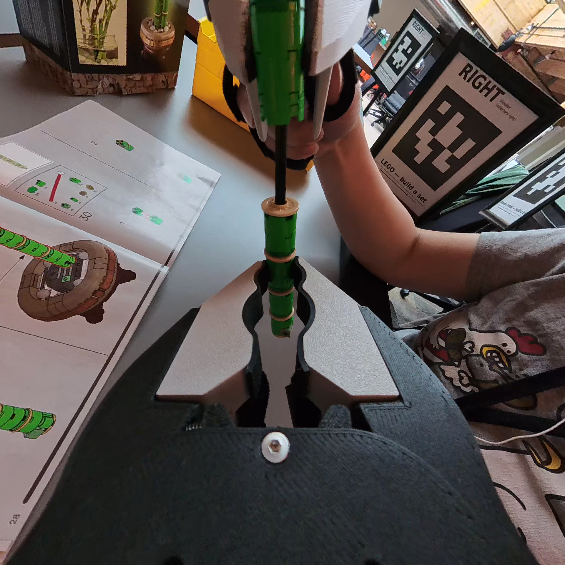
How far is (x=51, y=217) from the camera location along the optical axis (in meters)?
0.203

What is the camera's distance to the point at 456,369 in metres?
0.304

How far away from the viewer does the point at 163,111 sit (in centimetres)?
36.6

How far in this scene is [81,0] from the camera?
0.239 m

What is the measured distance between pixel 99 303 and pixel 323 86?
0.210 m

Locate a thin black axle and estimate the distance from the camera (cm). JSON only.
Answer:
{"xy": [280, 165], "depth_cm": 9.5}

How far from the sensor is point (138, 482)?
45 mm

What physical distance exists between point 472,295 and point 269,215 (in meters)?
0.365

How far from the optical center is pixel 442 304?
173.4 cm

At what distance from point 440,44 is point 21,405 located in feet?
18.861

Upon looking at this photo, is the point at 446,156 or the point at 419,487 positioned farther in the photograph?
the point at 446,156

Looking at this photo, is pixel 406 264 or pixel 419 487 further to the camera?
pixel 406 264

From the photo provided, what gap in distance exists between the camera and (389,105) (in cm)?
377.6

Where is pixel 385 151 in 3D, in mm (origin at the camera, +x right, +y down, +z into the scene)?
(267, -341, 617)

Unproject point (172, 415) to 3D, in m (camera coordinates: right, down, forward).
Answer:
(-0.028, 0.034, 0.060)

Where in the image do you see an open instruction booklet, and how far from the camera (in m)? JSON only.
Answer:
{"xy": [101, 195], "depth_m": 0.238}

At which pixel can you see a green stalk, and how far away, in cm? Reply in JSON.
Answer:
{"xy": [279, 275], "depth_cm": 13.0}

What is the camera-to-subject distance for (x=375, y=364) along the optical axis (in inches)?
2.84

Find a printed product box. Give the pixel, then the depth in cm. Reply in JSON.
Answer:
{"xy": [97, 46], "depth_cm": 27.5}

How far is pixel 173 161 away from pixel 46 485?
0.336 metres

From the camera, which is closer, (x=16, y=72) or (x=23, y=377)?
(x=23, y=377)
